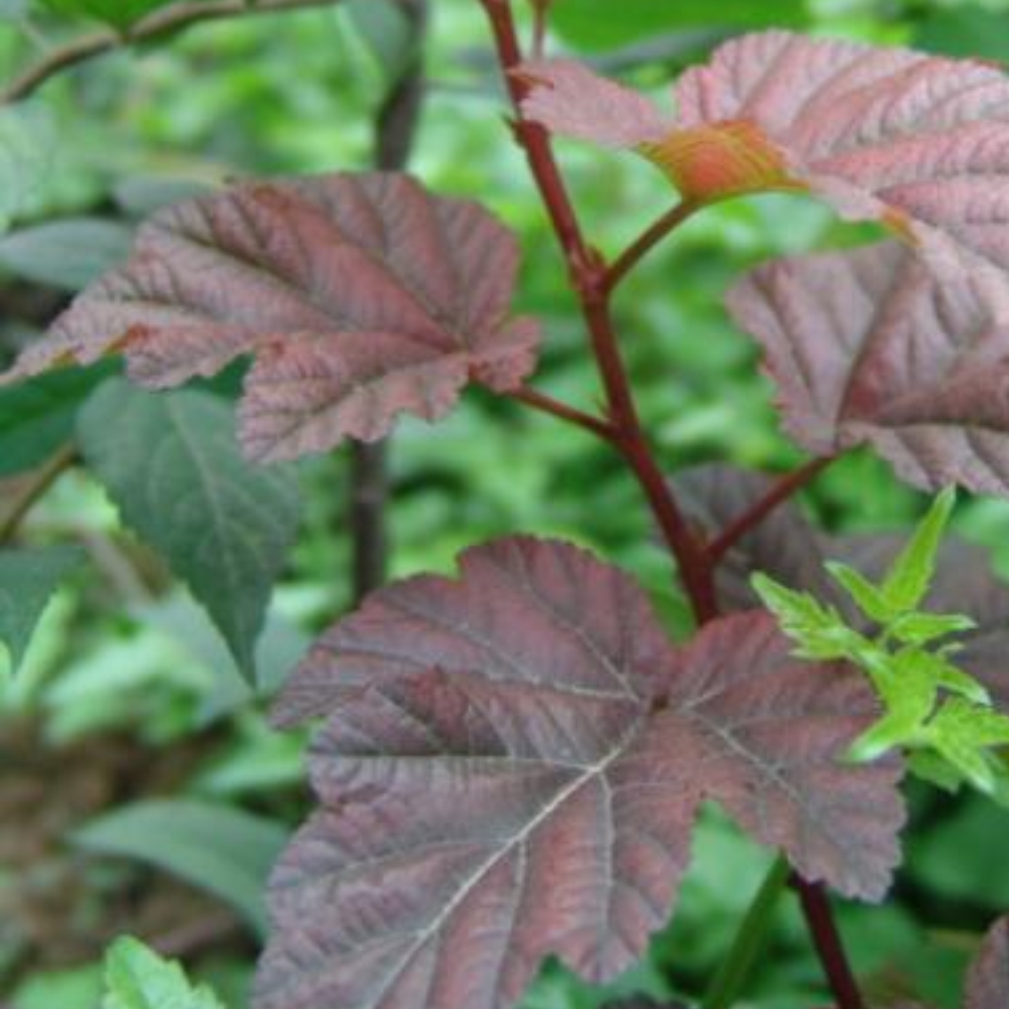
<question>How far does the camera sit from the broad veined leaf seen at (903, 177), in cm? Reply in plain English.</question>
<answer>It's 39.0 cm away.</answer>
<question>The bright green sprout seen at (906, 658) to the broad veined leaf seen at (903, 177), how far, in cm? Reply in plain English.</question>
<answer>That's roughly 6.0 cm.</answer>
